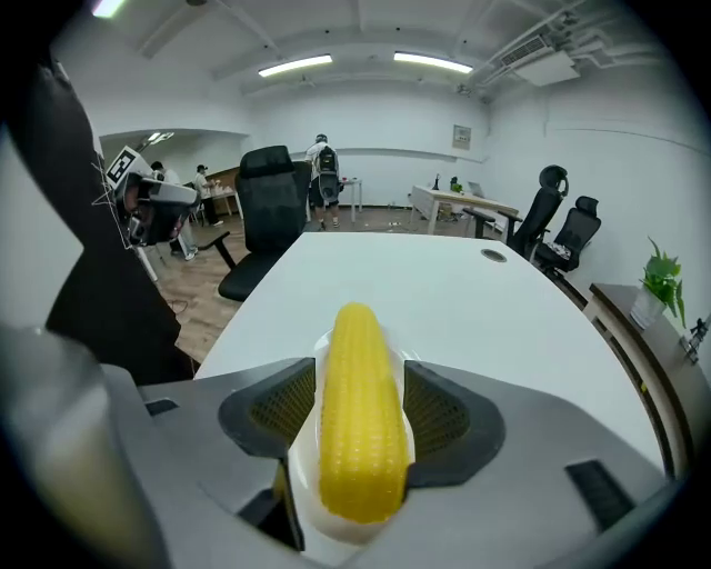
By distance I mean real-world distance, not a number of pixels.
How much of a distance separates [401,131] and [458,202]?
10.130 ft

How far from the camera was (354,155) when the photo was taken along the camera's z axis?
3.51 meters

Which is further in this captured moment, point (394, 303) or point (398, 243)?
point (398, 243)

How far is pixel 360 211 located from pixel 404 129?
7.392 ft

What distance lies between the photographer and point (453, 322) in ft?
0.62

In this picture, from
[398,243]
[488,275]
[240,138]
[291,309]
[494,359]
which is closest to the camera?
[494,359]

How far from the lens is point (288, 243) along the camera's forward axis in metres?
1.06

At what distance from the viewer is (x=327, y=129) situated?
3.18 meters

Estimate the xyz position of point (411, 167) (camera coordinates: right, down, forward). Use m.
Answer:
(1.364, -2.647, 3.536)

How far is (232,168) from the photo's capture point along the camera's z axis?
10.755 feet

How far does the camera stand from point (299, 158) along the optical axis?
3.59 meters

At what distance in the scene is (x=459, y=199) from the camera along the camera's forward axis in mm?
1414

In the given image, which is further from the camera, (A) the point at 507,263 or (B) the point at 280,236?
(B) the point at 280,236

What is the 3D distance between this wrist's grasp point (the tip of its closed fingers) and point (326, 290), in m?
0.15

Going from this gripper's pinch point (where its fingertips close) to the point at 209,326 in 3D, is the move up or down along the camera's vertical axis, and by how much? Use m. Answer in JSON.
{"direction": "down", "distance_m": 0.387}

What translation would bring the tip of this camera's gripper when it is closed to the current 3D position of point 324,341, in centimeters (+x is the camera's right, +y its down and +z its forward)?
(-2.5, 1.6, 6.1)

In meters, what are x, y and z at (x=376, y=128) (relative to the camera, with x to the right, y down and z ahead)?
(0.476, -3.408, 3.102)

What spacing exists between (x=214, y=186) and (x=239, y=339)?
17.485 ft

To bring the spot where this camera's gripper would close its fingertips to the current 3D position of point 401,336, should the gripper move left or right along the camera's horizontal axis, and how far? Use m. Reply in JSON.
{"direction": "right", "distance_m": 0.058}

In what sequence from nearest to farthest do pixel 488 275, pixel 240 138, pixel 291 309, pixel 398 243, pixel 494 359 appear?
pixel 494 359 → pixel 291 309 → pixel 488 275 → pixel 398 243 → pixel 240 138

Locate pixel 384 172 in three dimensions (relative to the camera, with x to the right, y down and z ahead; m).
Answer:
(0.722, -2.527, 3.681)

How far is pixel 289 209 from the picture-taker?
96.5 centimetres

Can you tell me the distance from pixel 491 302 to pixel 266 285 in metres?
0.36

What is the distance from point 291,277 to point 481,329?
0.29m

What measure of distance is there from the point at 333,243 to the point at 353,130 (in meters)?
4.33

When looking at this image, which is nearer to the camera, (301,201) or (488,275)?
(488,275)

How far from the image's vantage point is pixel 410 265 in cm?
30.9
